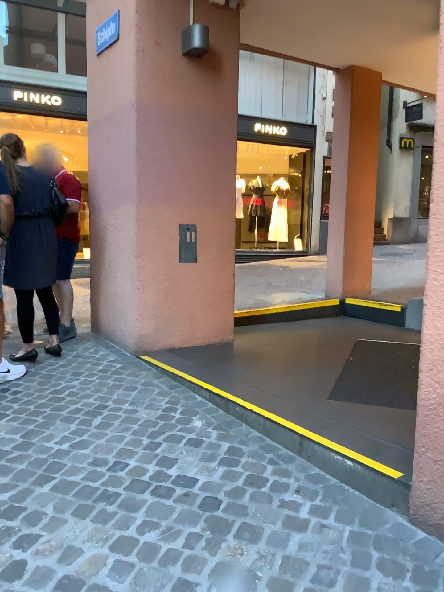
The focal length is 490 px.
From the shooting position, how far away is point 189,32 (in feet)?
11.8

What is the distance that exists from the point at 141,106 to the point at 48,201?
0.95 meters

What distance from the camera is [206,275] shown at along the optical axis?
4.05 m

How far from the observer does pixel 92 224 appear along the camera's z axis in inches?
174

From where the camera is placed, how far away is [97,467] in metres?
2.20

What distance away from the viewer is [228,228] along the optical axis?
13.5ft

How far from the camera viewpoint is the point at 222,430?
2.54 metres

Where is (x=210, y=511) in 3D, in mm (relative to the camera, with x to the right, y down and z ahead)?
(-41, 848, 1891)

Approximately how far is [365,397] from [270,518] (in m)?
1.15

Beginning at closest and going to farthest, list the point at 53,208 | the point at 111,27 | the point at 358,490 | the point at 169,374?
the point at 358,490
the point at 169,374
the point at 53,208
the point at 111,27

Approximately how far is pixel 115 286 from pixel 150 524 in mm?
2349

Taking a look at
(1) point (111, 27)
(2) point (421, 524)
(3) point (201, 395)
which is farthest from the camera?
(1) point (111, 27)

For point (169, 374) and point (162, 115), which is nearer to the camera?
point (169, 374)

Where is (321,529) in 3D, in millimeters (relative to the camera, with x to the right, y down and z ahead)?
(361, 865, 1780)

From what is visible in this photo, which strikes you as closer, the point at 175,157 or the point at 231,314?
the point at 175,157

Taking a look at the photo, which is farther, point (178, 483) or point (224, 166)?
point (224, 166)

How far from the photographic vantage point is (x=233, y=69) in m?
3.97

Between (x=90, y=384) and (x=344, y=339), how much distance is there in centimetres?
223

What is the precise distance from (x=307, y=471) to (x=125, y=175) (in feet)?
8.17

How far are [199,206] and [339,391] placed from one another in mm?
1860

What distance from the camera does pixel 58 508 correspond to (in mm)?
1925

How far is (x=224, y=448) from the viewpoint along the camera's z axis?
235 cm

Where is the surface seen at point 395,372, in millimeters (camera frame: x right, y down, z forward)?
(1165, 553, 3301)
